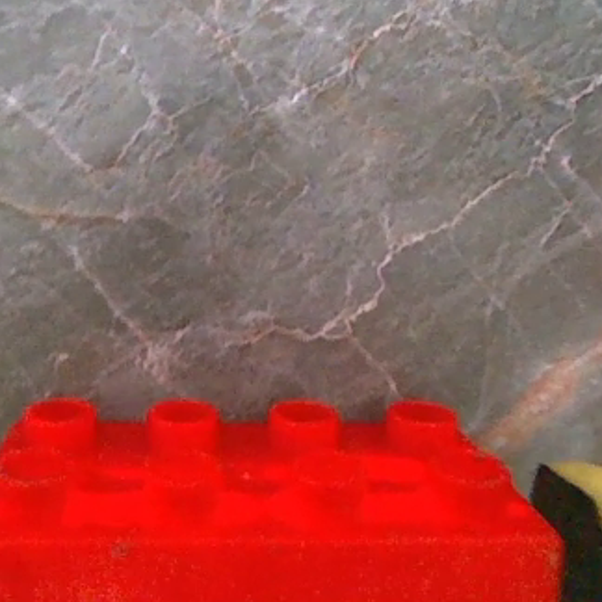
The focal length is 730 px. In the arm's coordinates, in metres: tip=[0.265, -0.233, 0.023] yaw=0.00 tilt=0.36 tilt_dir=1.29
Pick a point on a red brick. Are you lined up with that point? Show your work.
Red brick: pixel (248, 549)
Where the gripper would land: (230, 502)
Gap right in the picture ≈ 0.000 m
Gap up in the picture ≈ 0.005 m (measured parallel to the ground, though from here the point appears below the landing spot)
Picture right, in the arm's axes = (cos(yaw), sin(yaw)) = (cos(0.00), sin(0.00)) = (1.000, 0.000)
Picture up, in the arm's axes = (-sin(yaw), cos(yaw)) = (0.000, 1.000)
Move = gap right × picture right + gap up × picture up = 0.000 × (1.000, 0.000) + 0.005 × (0.000, 1.000) = (0.000, 0.005) m
Goal = tip + move = (0.265, -0.233) + (0.000, 0.005) = (0.265, -0.228) m
Length of the move = √(0.000² + 0.005²) = 0.005 m
Lined up (within 0.02 m)? 0.005 < 0.02, so yes
